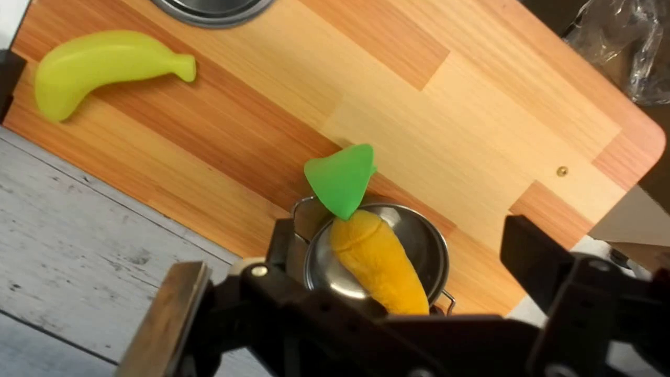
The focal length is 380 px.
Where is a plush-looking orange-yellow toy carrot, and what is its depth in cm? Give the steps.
Location: (368, 250)
Opposite edges: (360, 282), (403, 249)
Size in pixels = √((403 - 360)² + (282 - 249)²) = 54 px
Real size ≈ 3.7 cm
Depth = focal length · real size / size in pixels = 380 · 3.7 / 54 = 26.0 cm
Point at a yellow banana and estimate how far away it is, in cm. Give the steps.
Location: (110, 56)
Opposite edges: (35, 89), (169, 49)
Size in pixels = √((169 - 35)² + (89 - 49)²) = 140 px
Real size ≈ 8.1 cm
Depth = focal length · real size / size in pixels = 380 · 8.1 / 140 = 22.0 cm
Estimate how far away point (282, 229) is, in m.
0.143
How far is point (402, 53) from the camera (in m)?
0.257
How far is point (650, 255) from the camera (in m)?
0.651
